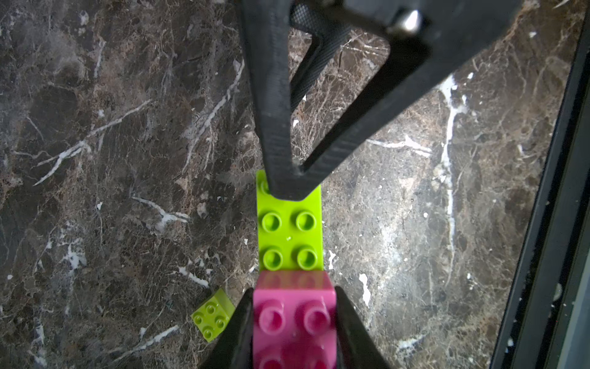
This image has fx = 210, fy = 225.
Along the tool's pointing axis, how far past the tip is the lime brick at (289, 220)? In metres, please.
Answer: 0.017 m.
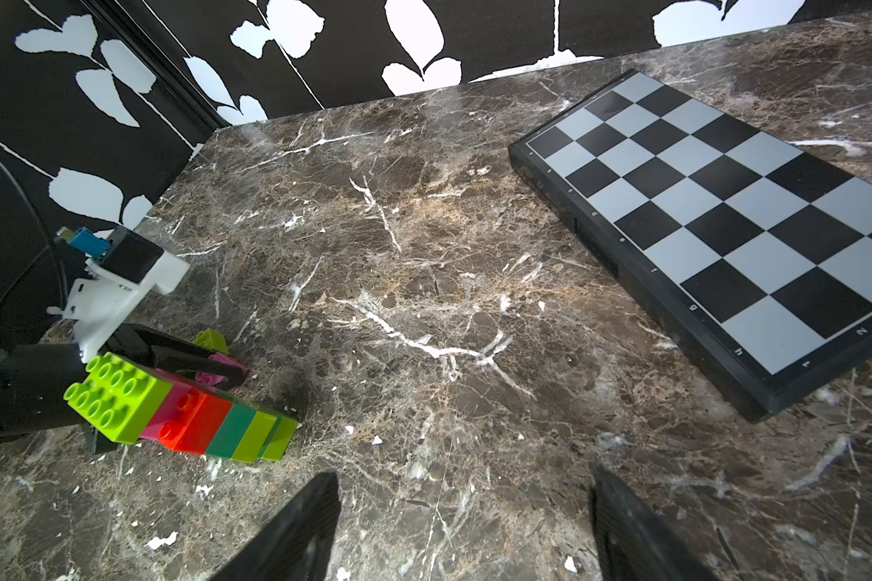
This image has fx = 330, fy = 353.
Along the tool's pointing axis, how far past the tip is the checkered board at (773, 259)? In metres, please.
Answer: 0.128 m.
